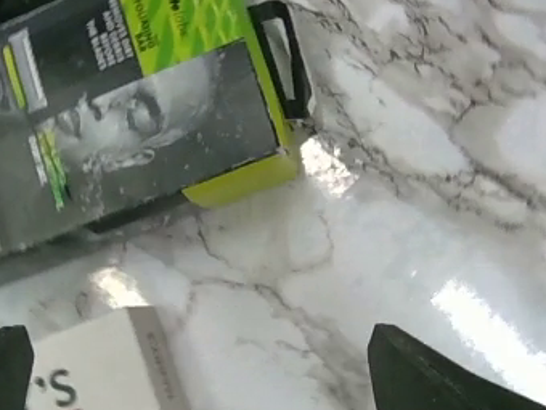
If the black box at x=90, y=134 were pushed directly toward the centre of the photo, which way would it move in the image, left or right? Answer: right
Which way must the camera pan, right or left, for the black box at x=90, y=134 to arrive at the middle of the frame? Answer: left
